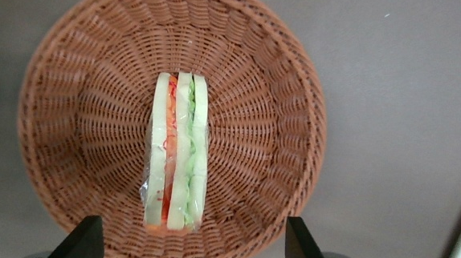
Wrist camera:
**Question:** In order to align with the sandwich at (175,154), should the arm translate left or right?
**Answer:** left

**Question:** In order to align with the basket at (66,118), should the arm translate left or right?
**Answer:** left

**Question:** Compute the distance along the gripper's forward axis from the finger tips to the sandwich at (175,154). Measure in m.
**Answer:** about 0.096 m

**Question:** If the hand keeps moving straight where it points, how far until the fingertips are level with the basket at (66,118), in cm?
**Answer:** about 17.0 cm

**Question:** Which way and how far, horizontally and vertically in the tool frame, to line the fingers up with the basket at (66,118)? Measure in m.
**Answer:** left: 0.148 m; up: 0.028 m

